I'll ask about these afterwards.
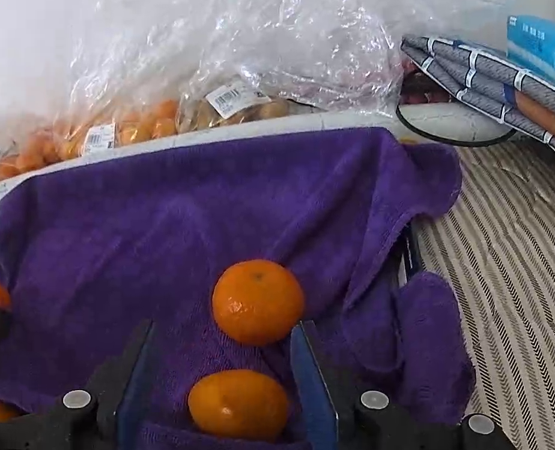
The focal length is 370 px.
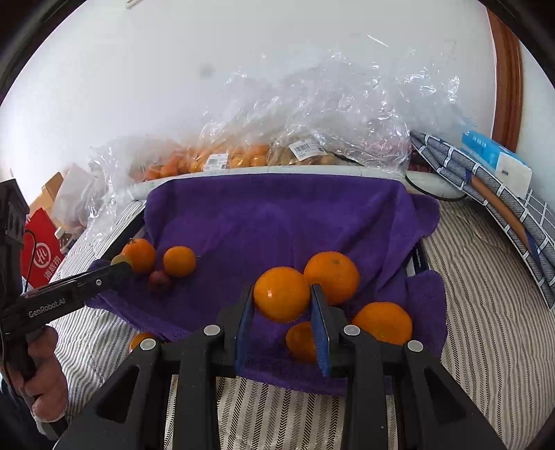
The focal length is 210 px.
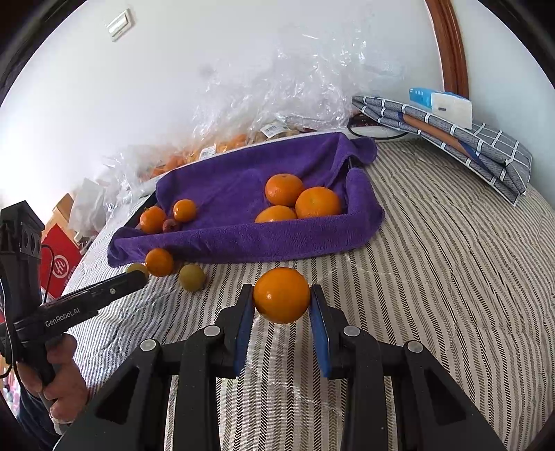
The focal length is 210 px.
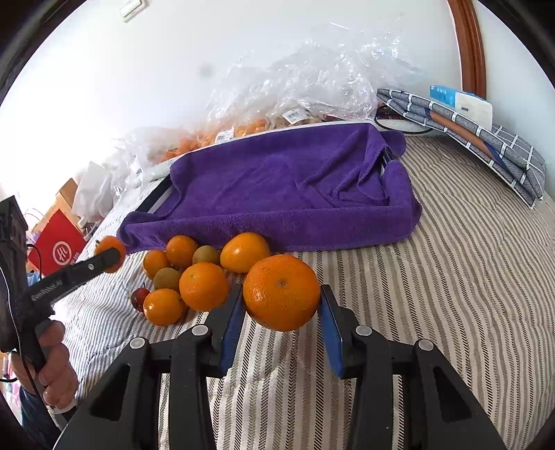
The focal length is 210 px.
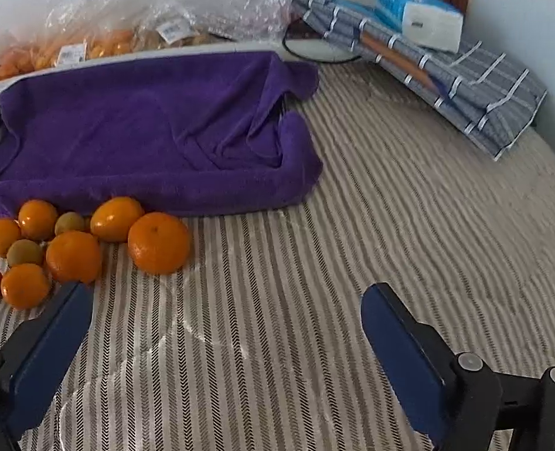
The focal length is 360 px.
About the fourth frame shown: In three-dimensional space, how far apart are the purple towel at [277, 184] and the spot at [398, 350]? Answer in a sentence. That's roughly 222 mm.
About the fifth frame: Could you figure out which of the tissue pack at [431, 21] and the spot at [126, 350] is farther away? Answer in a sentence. I think the tissue pack at [431, 21].
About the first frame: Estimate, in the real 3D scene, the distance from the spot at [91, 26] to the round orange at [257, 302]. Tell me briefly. Somewhere around 401 mm.
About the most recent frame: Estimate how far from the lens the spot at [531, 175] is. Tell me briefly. 305 mm, roughly.
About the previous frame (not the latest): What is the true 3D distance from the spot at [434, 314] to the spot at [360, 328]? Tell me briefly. 79 mm or so.
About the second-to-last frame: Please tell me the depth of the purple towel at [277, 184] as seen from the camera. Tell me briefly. 254 mm, roughly.
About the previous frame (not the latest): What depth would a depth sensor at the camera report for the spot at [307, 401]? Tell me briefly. Looks like 95 mm.
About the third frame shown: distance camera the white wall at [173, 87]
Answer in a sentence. I'd estimate 399 mm.
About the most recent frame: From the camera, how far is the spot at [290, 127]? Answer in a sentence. The spot at [290, 127] sits about 282 mm away.
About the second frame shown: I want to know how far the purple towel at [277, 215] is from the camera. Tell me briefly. Approximately 239 mm.
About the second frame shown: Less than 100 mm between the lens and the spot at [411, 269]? no
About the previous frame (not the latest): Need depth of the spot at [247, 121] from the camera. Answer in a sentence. The spot at [247, 121] sits about 402 mm away.
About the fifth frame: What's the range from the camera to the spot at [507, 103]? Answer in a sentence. That's 345 mm.
